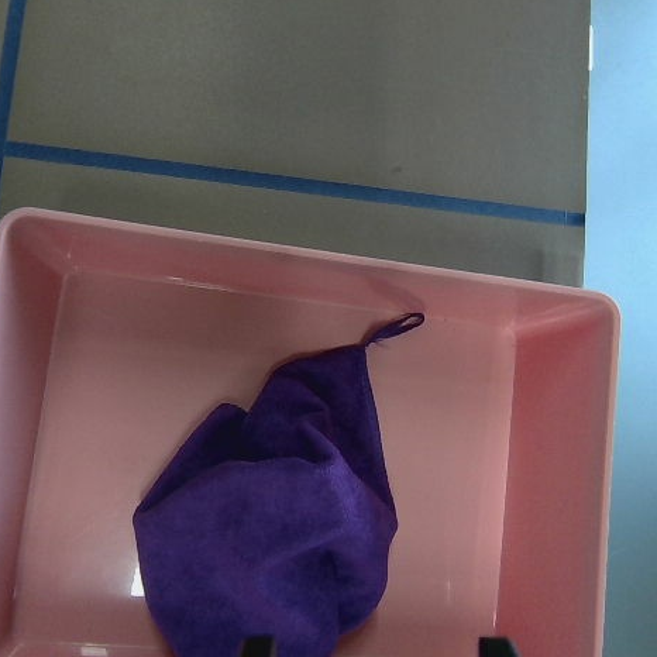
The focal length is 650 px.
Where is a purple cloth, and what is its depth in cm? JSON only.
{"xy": [265, 526], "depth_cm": 34.8}
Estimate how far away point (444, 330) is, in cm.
44.5
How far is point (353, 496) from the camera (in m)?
0.344
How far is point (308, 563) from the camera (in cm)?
35.9
